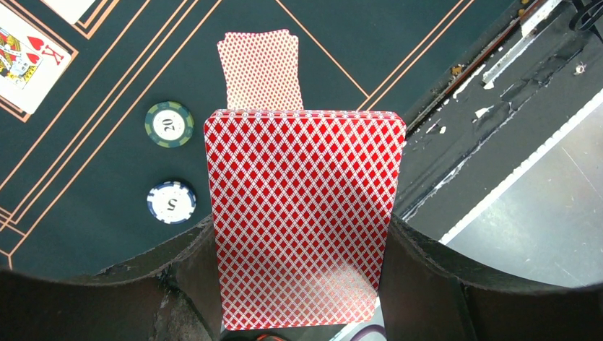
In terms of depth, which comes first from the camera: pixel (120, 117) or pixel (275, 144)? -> Looks like pixel (275, 144).
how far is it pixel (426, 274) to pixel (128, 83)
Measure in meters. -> roughly 0.279m
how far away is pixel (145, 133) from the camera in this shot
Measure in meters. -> Looks like 0.282m.
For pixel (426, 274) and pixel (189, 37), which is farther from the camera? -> pixel (189, 37)
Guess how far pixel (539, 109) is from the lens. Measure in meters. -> It's 0.319m away.
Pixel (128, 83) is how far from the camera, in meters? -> About 0.268m.
